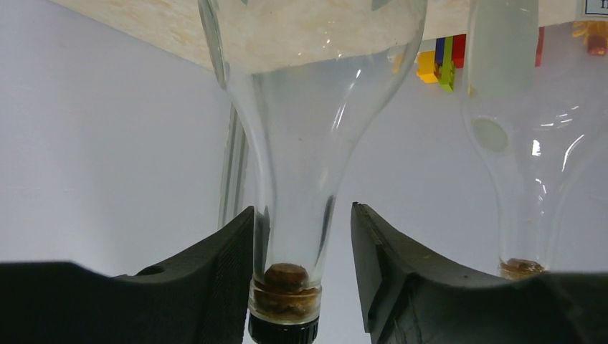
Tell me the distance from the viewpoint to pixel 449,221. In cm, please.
roughly 40.4 centimetres
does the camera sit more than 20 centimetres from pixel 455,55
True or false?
true
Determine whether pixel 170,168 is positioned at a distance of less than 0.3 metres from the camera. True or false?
false
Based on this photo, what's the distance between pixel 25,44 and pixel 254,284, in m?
roughly 0.445 metres
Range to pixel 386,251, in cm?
roughly 9.0 centimetres
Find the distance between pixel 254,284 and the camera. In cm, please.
roughly 12.0 centimetres
